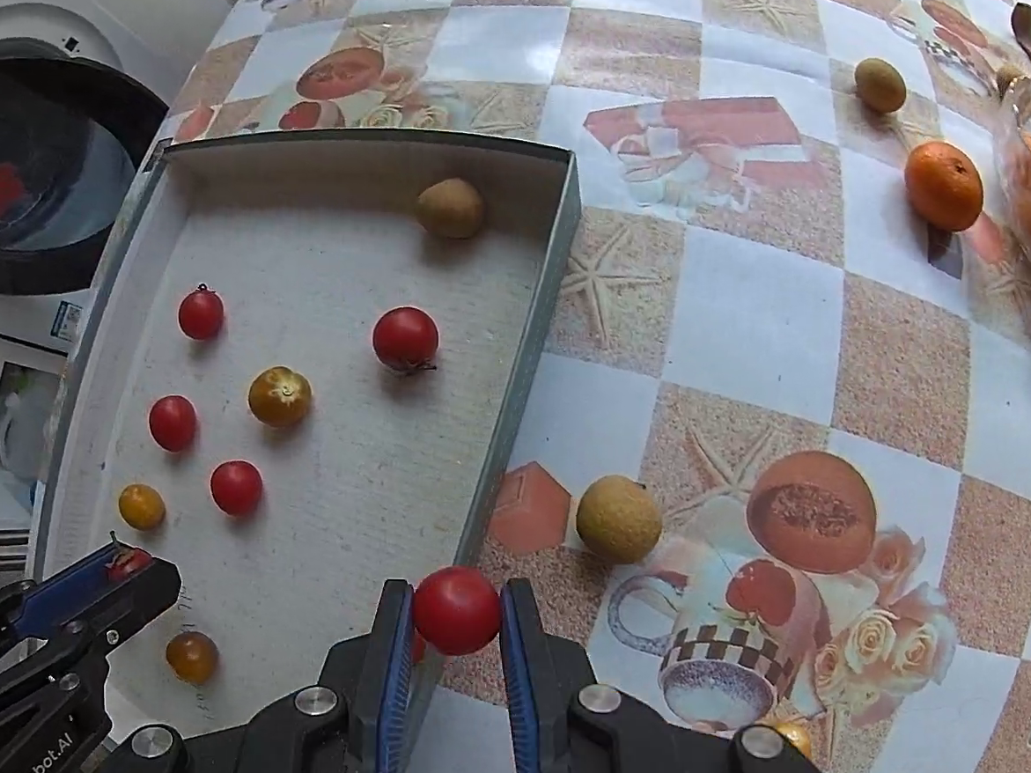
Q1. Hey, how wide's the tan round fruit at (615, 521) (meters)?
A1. 0.026 m

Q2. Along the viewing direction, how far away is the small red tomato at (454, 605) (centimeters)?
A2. 11.1 cm

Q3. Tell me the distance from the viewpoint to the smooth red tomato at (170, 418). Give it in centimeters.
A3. 20.7 cm

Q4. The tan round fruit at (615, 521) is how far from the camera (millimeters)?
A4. 154 mm

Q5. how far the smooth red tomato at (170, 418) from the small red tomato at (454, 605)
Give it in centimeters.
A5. 16.2 cm

